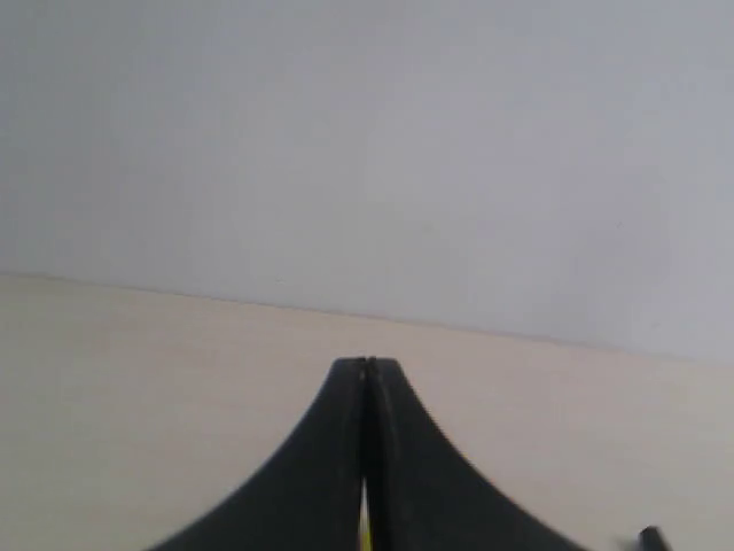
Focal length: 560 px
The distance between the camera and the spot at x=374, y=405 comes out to 9.5 cm.
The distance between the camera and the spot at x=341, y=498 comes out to 6.9 cm.
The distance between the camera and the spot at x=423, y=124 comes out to 60.4 cm.
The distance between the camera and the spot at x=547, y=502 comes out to 44.3 cm.
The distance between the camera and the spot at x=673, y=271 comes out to 69.5 cm.
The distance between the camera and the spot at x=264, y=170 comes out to 61.7 cm.
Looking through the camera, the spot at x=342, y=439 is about 8.4 cm away.
